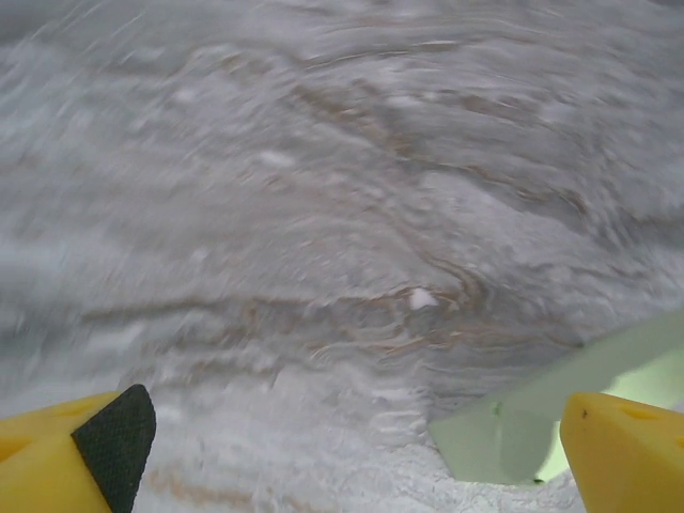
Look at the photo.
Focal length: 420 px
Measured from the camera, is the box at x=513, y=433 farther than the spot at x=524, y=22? No
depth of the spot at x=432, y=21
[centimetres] 50.8 cm
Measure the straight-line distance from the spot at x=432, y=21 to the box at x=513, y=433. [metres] 0.485 m
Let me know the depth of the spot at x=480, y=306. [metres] 0.344 m
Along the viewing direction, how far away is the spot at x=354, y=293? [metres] 0.333 m
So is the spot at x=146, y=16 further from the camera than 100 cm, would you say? No
